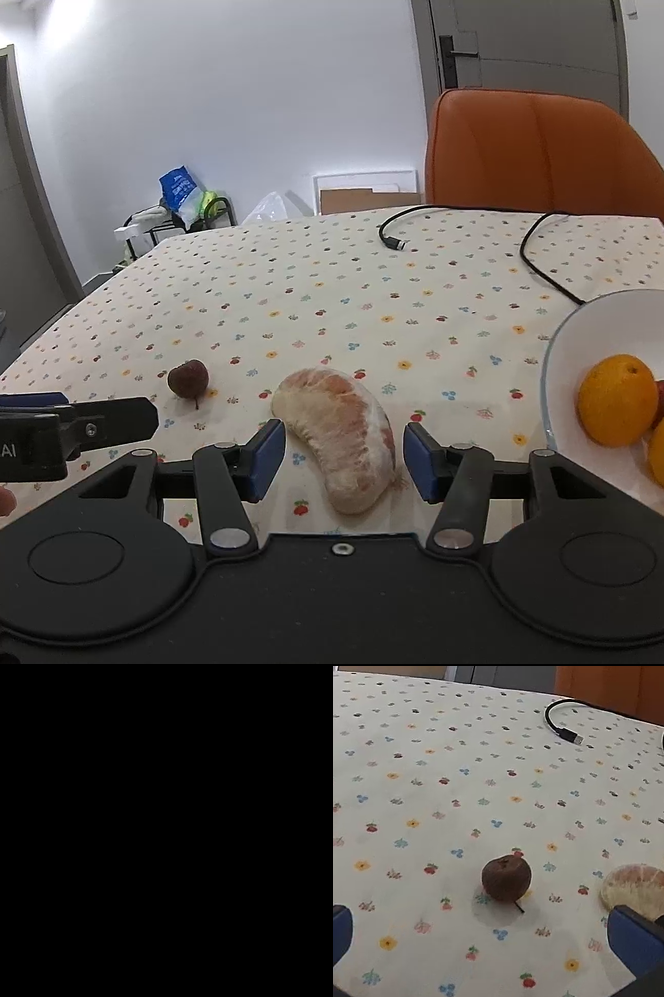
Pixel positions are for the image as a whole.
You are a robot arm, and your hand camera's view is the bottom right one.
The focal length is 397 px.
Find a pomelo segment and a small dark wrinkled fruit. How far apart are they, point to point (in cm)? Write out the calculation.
Pomelo segment: at (651, 891), depth ~ 21.1 cm
Small dark wrinkled fruit: at (506, 878), depth ~ 19.4 cm
Gap across the image ~ 8.7 cm
Depth gap = 21.1 - 19.4 = 1.7 cm
Total distance = sqrt(gap across the image**2 + depth gap**2) = sqrt(8.7**2 + 1.7**2) = 8.9 cm
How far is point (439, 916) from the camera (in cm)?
18.7
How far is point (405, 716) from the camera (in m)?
0.350
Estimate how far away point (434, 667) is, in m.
1.492
